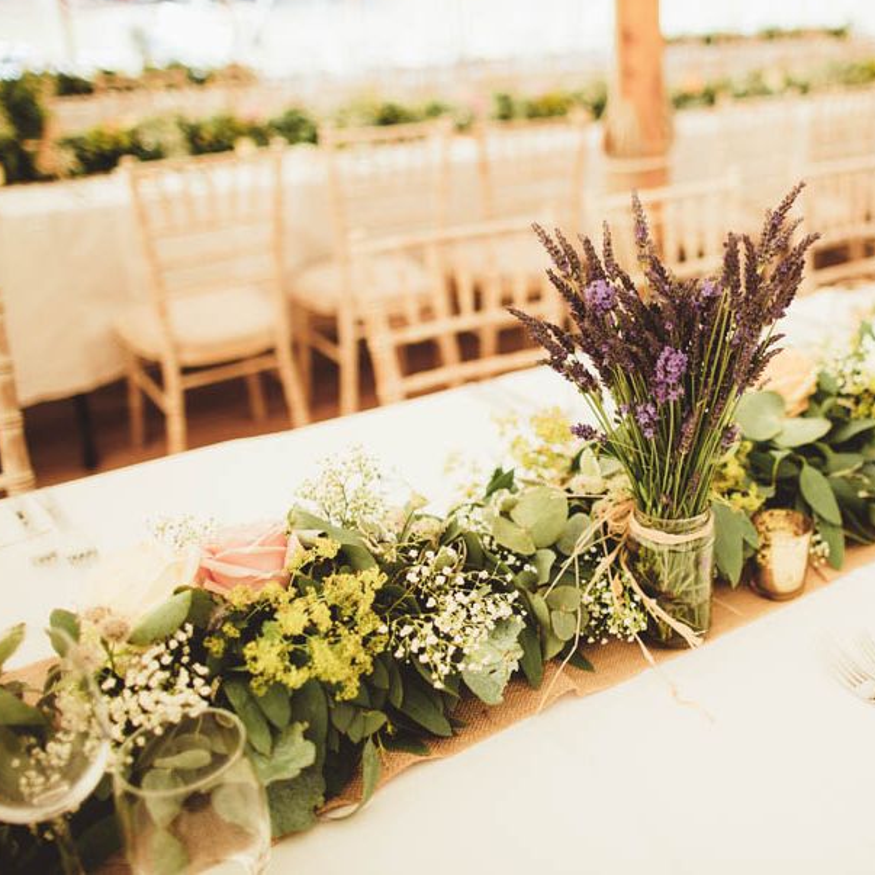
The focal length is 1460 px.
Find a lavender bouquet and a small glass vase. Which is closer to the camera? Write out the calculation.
Lavender bouquet: at (669, 386), depth ≈ 139.2 cm
Small glass vase: at (674, 572), depth ≈ 154.7 cm
Comparison: 139.2 < 154.7
Closer to the camera: lavender bouquet
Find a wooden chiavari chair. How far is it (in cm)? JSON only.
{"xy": [208, 285], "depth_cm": 373.8}
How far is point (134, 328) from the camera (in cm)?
372.5
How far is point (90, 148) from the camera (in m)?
4.279
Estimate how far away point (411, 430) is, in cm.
213.9
